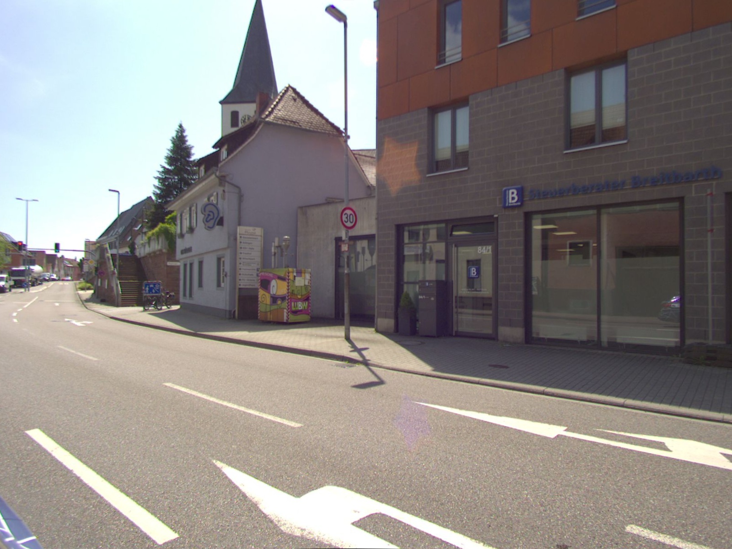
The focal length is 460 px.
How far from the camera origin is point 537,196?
1033 centimetres

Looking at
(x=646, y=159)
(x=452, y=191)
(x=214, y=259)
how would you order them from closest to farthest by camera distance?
1. (x=646, y=159)
2. (x=452, y=191)
3. (x=214, y=259)

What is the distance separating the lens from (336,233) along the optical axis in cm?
1752

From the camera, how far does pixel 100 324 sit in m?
17.7

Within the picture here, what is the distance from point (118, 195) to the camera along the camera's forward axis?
32476 mm

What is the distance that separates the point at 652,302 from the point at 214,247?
15.6m

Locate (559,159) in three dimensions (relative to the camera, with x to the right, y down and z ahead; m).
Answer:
(4.21, -2.45, 10.10)

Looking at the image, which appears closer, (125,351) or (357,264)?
(125,351)

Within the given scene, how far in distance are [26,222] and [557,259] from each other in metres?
70.6

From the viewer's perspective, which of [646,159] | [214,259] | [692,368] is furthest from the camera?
[214,259]

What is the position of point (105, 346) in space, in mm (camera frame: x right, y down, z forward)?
(-6158, 1650, 10596)

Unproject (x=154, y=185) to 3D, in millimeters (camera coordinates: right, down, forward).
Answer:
(-23411, -9605, 49805)

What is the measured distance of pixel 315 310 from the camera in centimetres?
1813

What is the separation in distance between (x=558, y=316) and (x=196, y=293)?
1719 cm

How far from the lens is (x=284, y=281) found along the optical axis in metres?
15.6

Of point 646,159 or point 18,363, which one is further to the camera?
point 646,159

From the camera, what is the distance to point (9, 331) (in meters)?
14.1

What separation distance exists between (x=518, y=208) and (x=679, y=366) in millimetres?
4502

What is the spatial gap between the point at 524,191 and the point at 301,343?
617 cm

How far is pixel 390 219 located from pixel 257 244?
22.9 ft

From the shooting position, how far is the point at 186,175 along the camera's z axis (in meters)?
52.0

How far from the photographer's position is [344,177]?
20.3 m

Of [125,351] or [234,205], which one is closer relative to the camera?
[125,351]
